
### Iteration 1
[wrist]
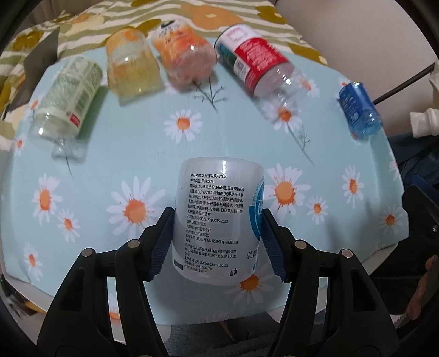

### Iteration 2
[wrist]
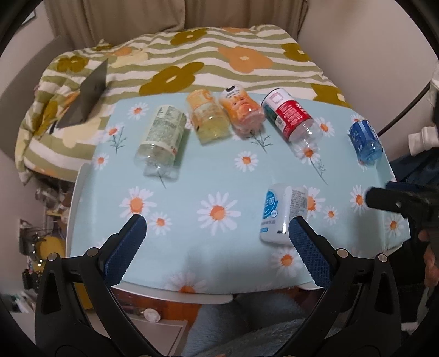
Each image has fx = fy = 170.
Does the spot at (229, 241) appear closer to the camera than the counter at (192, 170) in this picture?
yes
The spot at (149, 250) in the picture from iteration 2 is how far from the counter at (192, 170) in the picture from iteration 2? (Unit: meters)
0.146m
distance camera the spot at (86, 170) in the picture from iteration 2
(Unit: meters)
0.251m
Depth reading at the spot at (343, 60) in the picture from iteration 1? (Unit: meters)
0.522m
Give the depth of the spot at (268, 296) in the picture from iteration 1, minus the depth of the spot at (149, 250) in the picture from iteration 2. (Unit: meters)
-0.083m
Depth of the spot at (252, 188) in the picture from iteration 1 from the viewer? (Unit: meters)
0.086m
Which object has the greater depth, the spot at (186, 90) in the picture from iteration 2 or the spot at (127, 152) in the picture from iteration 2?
the spot at (186, 90) in the picture from iteration 2
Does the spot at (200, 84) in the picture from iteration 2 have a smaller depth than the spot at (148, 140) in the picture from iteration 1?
no
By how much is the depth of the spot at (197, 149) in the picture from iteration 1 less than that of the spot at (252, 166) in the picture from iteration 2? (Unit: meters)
0.113m
